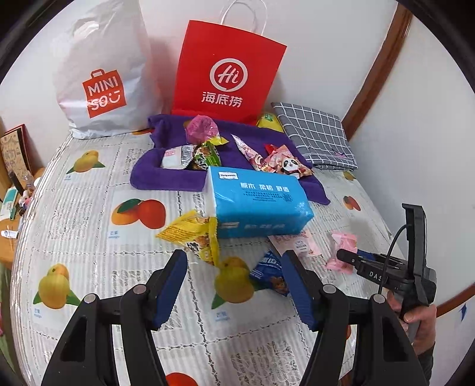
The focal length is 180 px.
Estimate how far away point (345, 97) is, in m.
0.537
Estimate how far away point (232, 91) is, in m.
0.362
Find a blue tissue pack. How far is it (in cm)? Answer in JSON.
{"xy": [251, 202], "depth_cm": 23.2}
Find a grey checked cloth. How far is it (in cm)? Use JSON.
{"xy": [317, 133], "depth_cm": 53.5}
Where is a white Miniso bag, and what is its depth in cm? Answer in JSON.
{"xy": [107, 93], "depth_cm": 24.6}
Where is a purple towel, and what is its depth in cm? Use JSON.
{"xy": [147, 176], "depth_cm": 25.4}
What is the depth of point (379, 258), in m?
0.221
